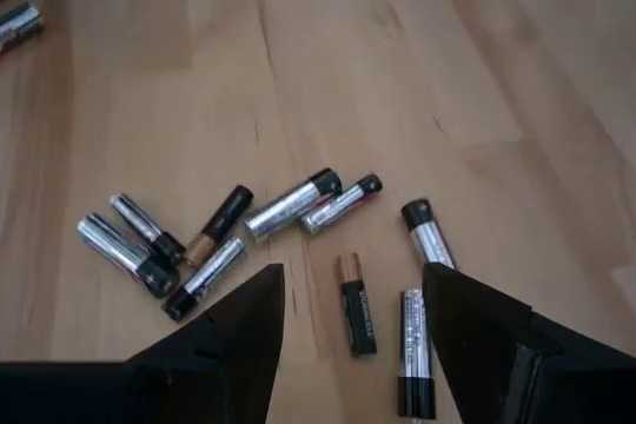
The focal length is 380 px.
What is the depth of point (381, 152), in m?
0.204
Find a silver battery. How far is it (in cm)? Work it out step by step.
Location: (413, 336)
Endpoints: (415, 290), (415, 376)
Span in pixels = 376 - 290 = 86 px
Physical span ≈ 3.4 cm
Distance from the camera = focal length × physical span / span in pixels = 380 × 3.4 / 86 = 15.0 cm
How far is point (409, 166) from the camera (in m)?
0.201
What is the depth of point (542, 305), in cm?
17.0
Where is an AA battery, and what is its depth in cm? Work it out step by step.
Location: (126, 253)
Endpoints: (117, 265), (136, 242)
Span in pixels = √((136 - 117)² + (265 - 242)²) = 30 px
Physical span ≈ 1.2 cm
Distance from the camera = focal length × physical span / span in pixels = 380 × 1.2 / 30 = 15.2 cm
